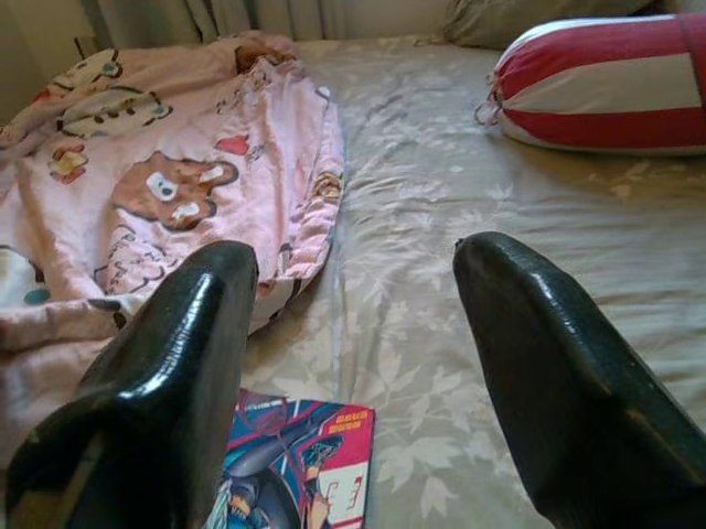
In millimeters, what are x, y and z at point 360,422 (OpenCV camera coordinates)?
(13, 148, 405)

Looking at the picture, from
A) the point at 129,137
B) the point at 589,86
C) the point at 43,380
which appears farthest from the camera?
the point at 129,137

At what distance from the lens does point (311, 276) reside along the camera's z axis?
519 millimetres

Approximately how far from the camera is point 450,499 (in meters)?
0.36

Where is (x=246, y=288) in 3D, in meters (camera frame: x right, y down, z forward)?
(-0.021, 0.006, 0.093)

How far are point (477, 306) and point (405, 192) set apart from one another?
0.62m

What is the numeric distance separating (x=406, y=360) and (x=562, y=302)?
0.41 metres

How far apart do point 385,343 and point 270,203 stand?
0.29 meters

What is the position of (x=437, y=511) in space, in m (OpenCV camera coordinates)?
(0.073, 0.201, 0.352)

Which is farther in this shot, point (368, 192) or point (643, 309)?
point (368, 192)

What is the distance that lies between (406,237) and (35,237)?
1.645 feet

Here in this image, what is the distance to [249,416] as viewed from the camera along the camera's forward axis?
410 mm

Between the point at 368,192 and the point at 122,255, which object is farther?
the point at 368,192

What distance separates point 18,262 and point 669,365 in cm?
76.0

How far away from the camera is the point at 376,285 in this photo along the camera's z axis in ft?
1.79

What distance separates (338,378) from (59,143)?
72.1 cm

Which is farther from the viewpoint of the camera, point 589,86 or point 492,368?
point 589,86

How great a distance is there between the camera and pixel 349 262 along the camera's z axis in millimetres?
580

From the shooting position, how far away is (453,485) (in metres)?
0.37

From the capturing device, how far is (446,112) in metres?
0.91

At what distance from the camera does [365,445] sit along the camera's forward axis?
38.9 centimetres

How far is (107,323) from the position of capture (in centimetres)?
41.5

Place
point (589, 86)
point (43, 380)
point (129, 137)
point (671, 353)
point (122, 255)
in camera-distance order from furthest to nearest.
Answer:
point (129, 137) > point (589, 86) > point (122, 255) > point (671, 353) > point (43, 380)
